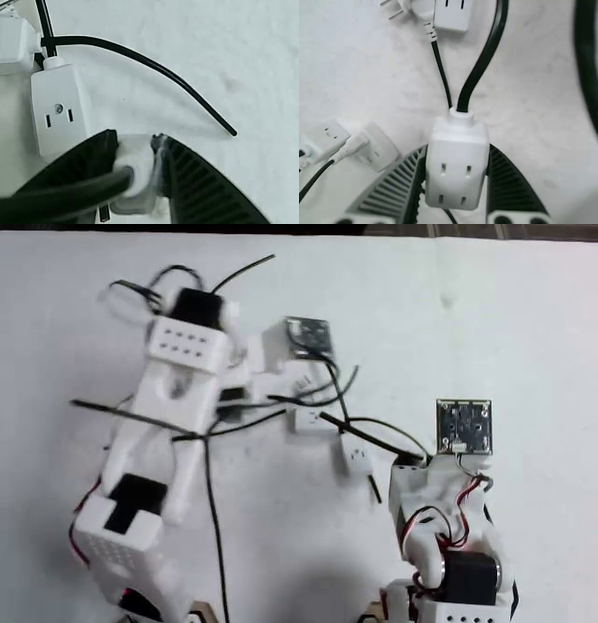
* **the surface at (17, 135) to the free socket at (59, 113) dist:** 35 mm.
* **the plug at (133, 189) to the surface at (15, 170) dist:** 125 mm.
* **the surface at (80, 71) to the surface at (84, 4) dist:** 46 mm.
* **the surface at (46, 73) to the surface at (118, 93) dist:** 43 mm.
